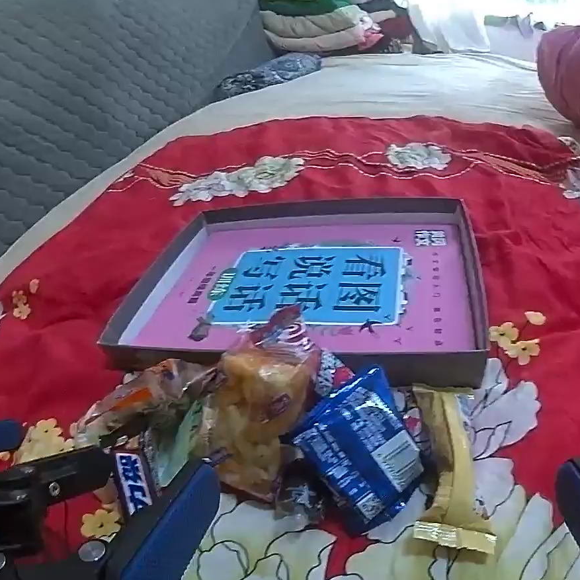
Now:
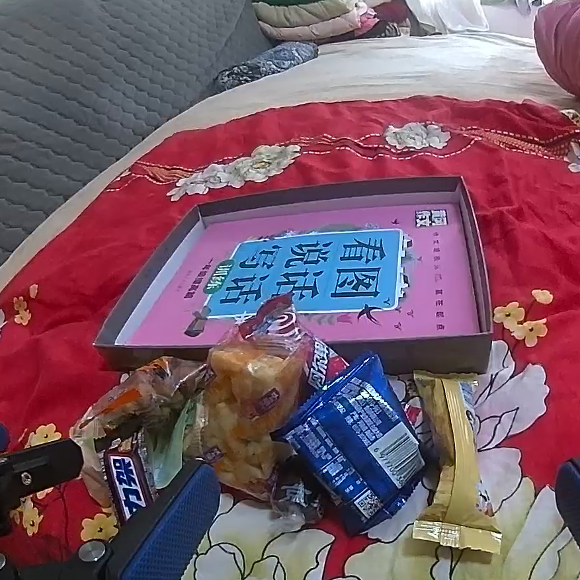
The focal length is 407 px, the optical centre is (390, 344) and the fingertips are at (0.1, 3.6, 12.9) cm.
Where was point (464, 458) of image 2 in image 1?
[462, 465]
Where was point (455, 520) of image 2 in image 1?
[453, 522]
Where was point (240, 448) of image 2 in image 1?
[248, 450]
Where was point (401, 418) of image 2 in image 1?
[403, 427]
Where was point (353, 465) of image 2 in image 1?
[357, 469]
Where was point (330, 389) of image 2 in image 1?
[336, 397]
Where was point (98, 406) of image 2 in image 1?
[104, 404]
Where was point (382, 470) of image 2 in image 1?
[384, 475]
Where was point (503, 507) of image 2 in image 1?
[497, 512]
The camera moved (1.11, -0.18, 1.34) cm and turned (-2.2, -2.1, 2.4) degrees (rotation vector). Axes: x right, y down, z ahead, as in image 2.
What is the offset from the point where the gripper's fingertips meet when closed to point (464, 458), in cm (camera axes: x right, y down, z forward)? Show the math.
Same point in image 1: (462, 465)
Lens distortion: too large to triangulate
Estimated depth ≈ 17.9 cm
Right of the camera ≈ 3.4 cm
Down from the camera ≈ 5.2 cm
Offset = (right, down, depth) - fingertips = (3.4, 5.2, 17.9) - (0.1, 3.6, 12.9) = (3.3, 1.6, 5.0) cm
Would the fingertips close on that exact spot? no
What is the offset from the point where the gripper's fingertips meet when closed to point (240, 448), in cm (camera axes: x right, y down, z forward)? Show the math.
Same point in image 1: (248, 450)
Lens distortion: large, but it mostly cancels out here
With the camera's turn undone = (248, 450) rotated by (2.2, 2.1, -2.4) degrees = (270, 438)
Disparity in x = 270 - 240 = 30 px
Pixels from centre = 270 - 390 = -120 px
Depth = (focal length × move right - pixels from centre × move ahead) / disparity = (407 × 1.11 - (-120) × 1.34) / 30 = (451.77 - (-160.8)) / 30 = 612.57 / 30 = 20.4 cm
Right of the camera ≈ -8.1 cm
Down from the camera ≈ 5.6 cm
Offset = (right, down, depth) - fingertips = (-8.1, 5.6, 20.4) - (0.1, 3.6, 12.9) = (-8.2, 2.0, 7.5) cm
Would the fingertips close on that exact spot? no
